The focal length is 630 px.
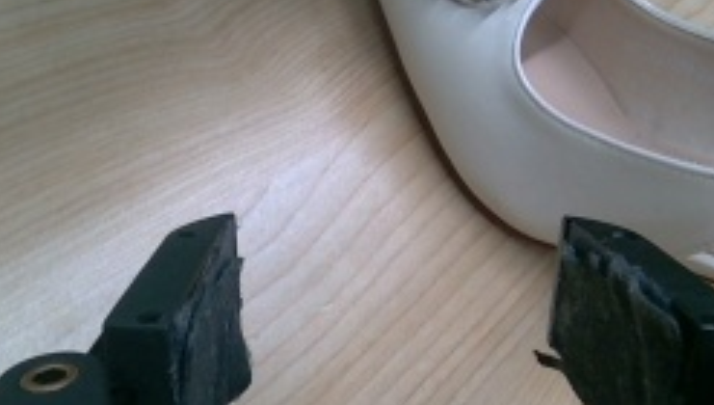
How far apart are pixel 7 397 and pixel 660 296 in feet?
0.249

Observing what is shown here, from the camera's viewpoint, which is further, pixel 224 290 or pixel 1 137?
pixel 1 137

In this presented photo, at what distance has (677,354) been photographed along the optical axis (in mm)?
73

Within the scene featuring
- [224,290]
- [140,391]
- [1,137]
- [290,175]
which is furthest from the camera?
[290,175]

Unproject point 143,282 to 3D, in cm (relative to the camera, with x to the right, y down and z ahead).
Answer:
(-2.8, 1.0, 7.9)

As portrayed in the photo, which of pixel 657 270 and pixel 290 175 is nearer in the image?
pixel 657 270

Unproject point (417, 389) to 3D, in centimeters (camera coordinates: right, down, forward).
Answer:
(1.6, 4.9, 16.2)

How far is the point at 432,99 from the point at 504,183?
3.3 centimetres

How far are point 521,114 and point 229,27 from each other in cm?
8.9

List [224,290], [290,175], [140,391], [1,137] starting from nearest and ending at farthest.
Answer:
[140,391] → [224,290] → [1,137] → [290,175]

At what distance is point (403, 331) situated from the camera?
168 millimetres

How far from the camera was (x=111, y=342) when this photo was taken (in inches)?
2.73

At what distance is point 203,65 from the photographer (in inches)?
7.17

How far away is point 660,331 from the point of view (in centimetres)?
7.6

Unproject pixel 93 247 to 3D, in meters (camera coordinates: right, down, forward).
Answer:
(-0.063, 0.011, 0.147)

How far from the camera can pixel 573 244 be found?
0.101 m

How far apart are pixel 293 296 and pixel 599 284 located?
87 mm

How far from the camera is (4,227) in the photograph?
0.465 feet

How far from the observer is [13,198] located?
5.72 inches

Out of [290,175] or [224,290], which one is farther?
[290,175]

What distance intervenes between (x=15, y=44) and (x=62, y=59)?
12 millimetres

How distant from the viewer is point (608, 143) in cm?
16.1

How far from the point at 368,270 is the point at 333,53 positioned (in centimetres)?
7.3
